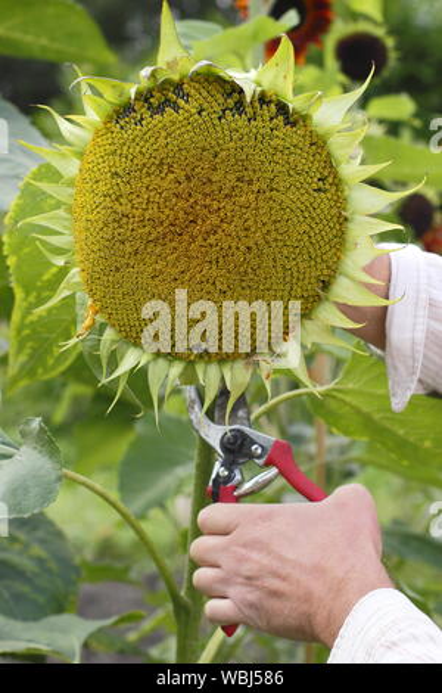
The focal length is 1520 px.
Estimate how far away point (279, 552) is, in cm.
112.1
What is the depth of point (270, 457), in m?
1.166
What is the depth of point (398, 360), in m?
1.246
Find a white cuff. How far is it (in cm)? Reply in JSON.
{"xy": [407, 323], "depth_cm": 122.9}
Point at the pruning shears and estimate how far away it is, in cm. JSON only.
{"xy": [243, 451], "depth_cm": 116.7}
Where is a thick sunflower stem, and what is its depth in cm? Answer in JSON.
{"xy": [189, 591], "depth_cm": 125.8}
